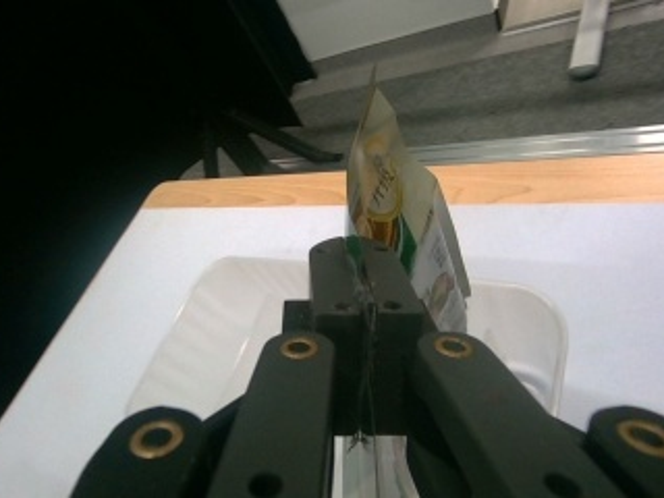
Would you say the spot at pixel (447, 65) or the spot at pixel (629, 90) is farther from the camera? spot at pixel (447, 65)
is the camera less than 9ft away from the spot at pixel (613, 79)
Reply YES or NO. YES
The spot at pixel (588, 65) is how far from the camera, in feet? Leave out the unit. 4.1
delta depth the spot at pixel (214, 54) vs the spot at pixel (15, 212), in feet? Leave out the unit. 1.6
Along the viewing direction, how far away is the spot at pixel (513, 71), in feet? Leave out the unit. 4.7
